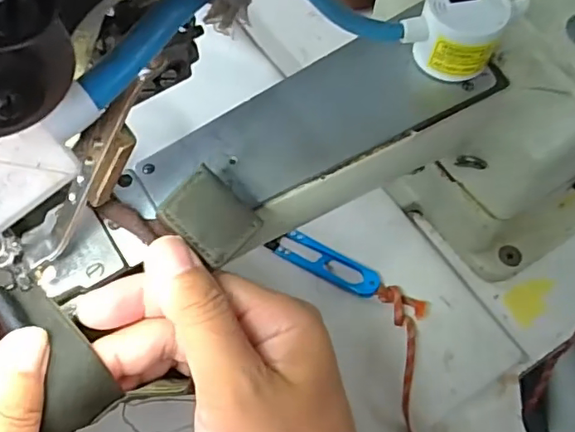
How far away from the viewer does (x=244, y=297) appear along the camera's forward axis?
21.9cm

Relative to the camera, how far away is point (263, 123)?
253 mm

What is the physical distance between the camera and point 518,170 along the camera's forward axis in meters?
0.300

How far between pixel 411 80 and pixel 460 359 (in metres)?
0.173

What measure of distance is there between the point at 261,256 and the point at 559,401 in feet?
1.543

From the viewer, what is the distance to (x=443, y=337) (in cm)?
34.5

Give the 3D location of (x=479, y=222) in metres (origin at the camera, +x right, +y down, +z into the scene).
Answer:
(0.120, 0.004, 0.354)

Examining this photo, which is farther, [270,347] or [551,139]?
[551,139]

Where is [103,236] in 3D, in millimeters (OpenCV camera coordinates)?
(-75, 8, 226)

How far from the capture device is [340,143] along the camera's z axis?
0.252 metres

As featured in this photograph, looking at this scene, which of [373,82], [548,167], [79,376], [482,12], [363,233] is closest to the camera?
[79,376]

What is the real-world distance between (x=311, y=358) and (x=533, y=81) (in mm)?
171

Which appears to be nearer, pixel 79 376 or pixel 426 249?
pixel 79 376

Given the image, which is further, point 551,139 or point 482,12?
point 551,139

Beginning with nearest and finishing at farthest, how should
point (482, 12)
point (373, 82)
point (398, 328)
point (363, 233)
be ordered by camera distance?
point (482, 12), point (373, 82), point (398, 328), point (363, 233)

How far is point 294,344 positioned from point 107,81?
0.124 meters

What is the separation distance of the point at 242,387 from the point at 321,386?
0.102 feet

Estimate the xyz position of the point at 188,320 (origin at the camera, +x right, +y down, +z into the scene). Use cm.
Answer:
(-3.5, 3.7, 19.7)

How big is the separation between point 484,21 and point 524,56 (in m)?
0.044

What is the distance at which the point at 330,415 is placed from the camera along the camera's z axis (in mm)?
198

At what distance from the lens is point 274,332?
213 millimetres

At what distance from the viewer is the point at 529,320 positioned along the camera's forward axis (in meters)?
0.375

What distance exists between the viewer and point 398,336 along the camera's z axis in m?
0.337
